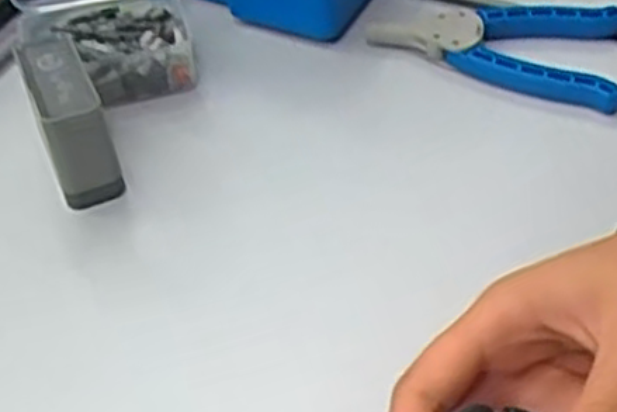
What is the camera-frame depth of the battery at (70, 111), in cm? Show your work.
Opposite edges: (43, 34), (99, 204)
Physical size parallel to the image plane: about 7.5 cm
Size in pixels = sqrt((99 - 43)^2 + (204 - 34)^2) = 179 px
Focal length: about 960 px
Distance from the camera = focal length * physical size / size in pixels = 960 * 7.5 / 179 = 40.2 cm
